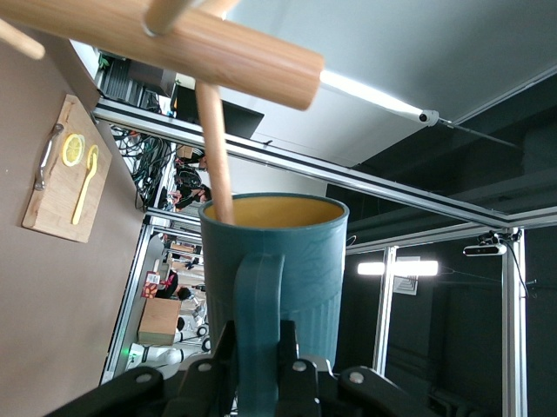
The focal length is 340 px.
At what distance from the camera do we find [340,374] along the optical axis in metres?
0.112

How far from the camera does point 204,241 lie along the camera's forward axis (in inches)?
6.26

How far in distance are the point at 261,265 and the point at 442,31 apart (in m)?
3.196

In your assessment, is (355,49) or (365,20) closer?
(365,20)

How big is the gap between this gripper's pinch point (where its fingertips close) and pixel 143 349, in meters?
2.977

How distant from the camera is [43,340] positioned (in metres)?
0.746

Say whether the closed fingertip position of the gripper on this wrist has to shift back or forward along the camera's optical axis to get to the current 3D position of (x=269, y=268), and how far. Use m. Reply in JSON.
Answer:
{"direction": "back", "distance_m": 0.029}

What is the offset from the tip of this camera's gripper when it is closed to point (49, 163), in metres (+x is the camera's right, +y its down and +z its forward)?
(-0.376, -0.143, 0.392)

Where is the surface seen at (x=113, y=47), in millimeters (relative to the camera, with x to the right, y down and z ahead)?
(-62, -61, 124)

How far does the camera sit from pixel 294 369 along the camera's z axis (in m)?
0.115

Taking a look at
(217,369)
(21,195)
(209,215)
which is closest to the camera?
(217,369)

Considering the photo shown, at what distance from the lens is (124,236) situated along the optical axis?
4.606 feet

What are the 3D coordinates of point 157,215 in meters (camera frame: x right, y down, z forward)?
(-0.661, 0.016, 1.807)

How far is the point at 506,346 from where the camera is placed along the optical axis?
87.5 cm

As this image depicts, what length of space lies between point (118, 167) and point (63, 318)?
1.507ft

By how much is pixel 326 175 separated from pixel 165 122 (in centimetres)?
39.4

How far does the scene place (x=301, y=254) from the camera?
0.480 ft

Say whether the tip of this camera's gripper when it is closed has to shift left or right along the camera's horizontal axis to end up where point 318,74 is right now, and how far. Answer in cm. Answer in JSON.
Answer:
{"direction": "right", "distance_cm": 2.6}

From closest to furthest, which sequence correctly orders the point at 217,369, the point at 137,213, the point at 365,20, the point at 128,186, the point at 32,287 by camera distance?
the point at 217,369, the point at 32,287, the point at 128,186, the point at 137,213, the point at 365,20

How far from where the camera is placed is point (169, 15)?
0.366 feet

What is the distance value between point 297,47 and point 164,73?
0.707 metres

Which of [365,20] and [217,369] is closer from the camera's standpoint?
[217,369]

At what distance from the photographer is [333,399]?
107 millimetres

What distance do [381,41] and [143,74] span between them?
265.1 cm

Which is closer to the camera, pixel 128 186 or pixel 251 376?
pixel 251 376

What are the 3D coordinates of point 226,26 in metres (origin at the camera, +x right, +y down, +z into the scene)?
(-0.020, -0.070, 0.126)

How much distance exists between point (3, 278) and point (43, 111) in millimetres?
267
